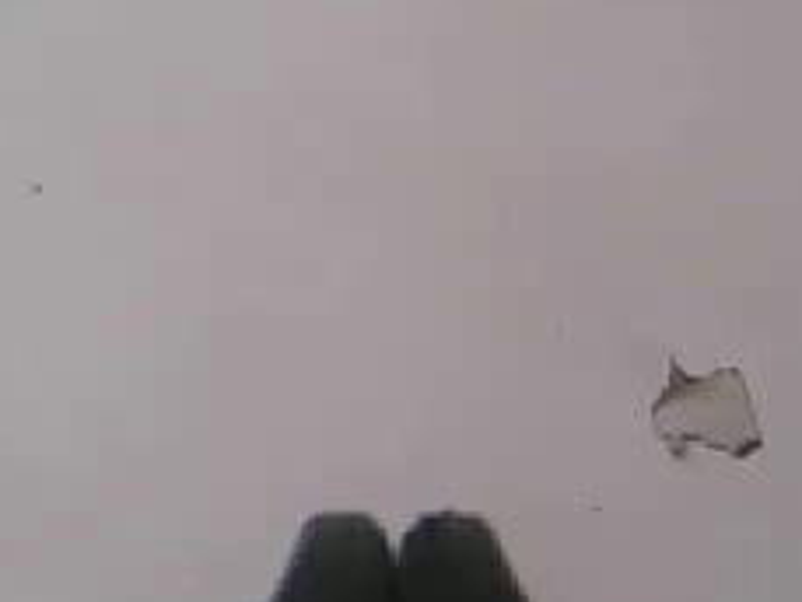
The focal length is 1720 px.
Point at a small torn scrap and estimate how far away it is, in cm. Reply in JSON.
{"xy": [709, 414], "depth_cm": 31.9}
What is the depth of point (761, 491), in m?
0.307
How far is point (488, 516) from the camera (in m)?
0.292
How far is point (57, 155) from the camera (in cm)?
33.9
